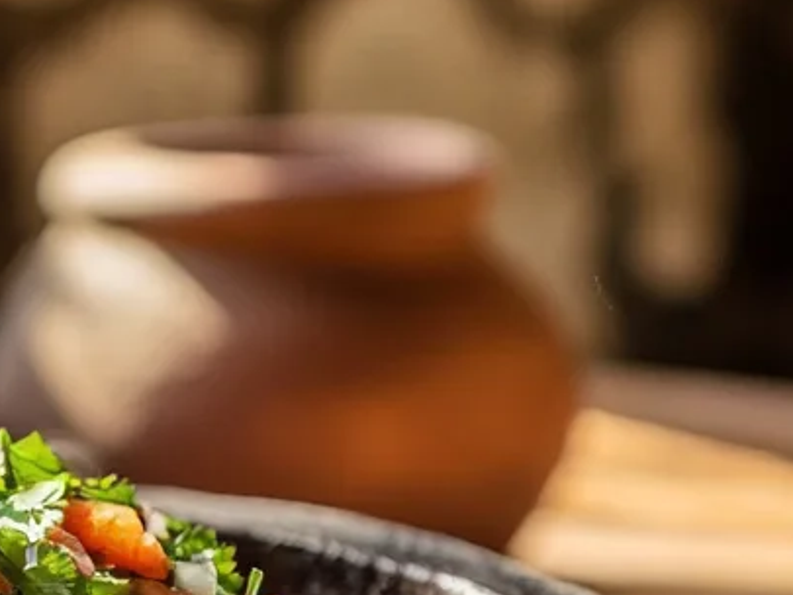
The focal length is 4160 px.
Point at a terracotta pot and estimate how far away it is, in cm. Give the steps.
Location: (286, 321)
Opposite edges: (22, 263), (574, 382)
Apparent span = sqrt((574 - 22)^2 + (382 - 263)^2) = 565 px
True span: about 14.0 cm
Distance = focal length * true span / apparent span = 4160 * 14.0 / 565 = 103.1 cm
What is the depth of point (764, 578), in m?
1.100
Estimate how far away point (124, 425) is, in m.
1.026
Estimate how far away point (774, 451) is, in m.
1.254
